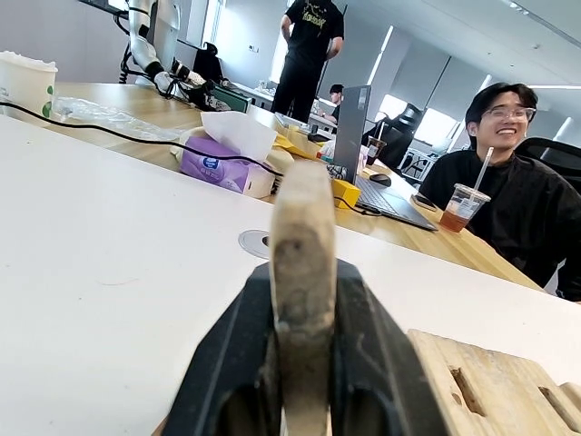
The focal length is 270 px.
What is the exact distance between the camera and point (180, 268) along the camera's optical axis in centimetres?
24.4

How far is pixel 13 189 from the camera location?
0.836ft

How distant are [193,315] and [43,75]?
46.7 centimetres

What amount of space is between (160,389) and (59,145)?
37.2 cm

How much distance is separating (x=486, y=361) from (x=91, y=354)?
11.29 inches

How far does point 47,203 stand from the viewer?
25.5 cm

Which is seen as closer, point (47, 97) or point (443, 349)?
point (443, 349)

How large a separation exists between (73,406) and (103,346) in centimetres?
3.6

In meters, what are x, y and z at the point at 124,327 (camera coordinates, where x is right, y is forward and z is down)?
(-0.114, 0.180, 0.057)

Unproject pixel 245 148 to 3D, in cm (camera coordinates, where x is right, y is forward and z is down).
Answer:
(-8.9, 45.7, -15.1)

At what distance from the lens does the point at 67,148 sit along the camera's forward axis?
36.1 cm

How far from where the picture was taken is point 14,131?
0.349 meters

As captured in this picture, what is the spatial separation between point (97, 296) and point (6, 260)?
70 millimetres

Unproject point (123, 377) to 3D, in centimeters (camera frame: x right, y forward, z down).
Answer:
(-9.8, 15.3, 7.7)

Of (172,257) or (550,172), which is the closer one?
(172,257)

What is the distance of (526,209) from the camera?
2.934ft

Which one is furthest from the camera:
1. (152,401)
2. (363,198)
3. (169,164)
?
(363,198)

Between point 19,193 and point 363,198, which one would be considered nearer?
point 19,193

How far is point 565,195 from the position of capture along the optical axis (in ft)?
2.850

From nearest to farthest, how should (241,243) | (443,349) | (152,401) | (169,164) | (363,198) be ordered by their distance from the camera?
(152,401) < (443,349) < (241,243) < (169,164) < (363,198)

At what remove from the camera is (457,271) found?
0.468 m

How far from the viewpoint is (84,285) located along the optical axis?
19.6 cm

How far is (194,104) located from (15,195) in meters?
0.933
